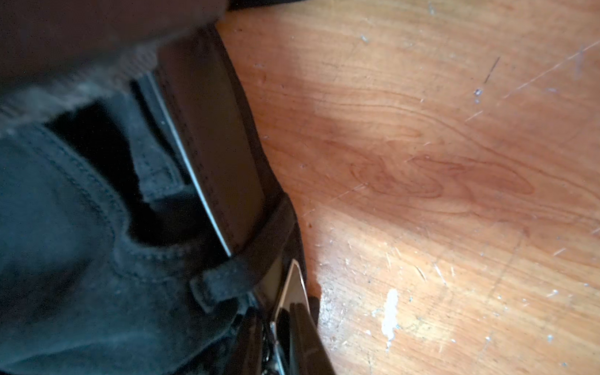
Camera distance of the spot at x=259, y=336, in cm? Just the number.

7.3

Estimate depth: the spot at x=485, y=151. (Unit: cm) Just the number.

12.3

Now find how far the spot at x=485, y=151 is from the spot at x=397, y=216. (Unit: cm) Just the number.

4.8

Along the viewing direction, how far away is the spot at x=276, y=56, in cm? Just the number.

12.9

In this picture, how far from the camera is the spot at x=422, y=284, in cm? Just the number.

13.8

